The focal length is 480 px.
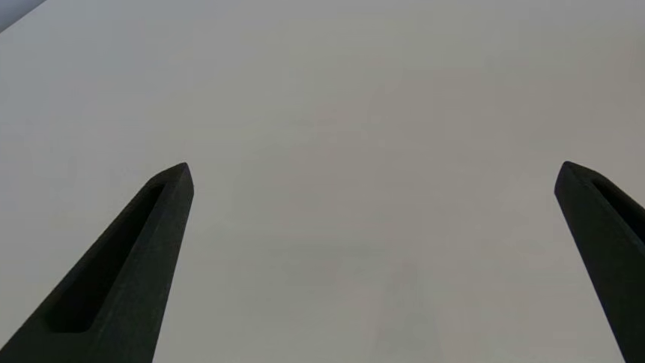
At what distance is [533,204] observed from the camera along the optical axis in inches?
10.67

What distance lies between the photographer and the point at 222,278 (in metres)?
0.23

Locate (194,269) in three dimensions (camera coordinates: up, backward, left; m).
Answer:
(-0.043, -0.238, 0.063)

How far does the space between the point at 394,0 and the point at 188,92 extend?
0.27 metres

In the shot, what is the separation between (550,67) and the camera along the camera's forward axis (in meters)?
0.40

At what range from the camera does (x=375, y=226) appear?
0.852ft

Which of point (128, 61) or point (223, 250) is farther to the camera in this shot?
point (128, 61)

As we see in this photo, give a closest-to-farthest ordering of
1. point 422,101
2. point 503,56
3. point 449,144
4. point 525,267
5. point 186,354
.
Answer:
point 186,354 → point 525,267 → point 449,144 → point 422,101 → point 503,56

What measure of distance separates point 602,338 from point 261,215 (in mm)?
176

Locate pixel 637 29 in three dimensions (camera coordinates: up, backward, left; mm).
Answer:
(150, -466, -311)

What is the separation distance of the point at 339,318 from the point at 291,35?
0.31 m

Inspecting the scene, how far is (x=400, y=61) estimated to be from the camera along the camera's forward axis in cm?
41.0

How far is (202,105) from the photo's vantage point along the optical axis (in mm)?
357

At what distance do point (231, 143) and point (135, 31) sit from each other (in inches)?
8.31

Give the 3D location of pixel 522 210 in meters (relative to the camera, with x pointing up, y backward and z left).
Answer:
(-0.016, -0.268, -0.113)

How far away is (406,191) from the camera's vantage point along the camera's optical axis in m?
0.28

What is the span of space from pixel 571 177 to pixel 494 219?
0.15 metres

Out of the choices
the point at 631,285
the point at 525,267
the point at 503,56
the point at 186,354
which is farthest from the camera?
the point at 503,56

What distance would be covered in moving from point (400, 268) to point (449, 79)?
0.680 feet

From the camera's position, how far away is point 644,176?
0.29m

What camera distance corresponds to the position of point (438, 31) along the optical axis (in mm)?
462

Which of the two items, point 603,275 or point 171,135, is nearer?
point 603,275

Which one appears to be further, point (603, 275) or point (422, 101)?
point (422, 101)
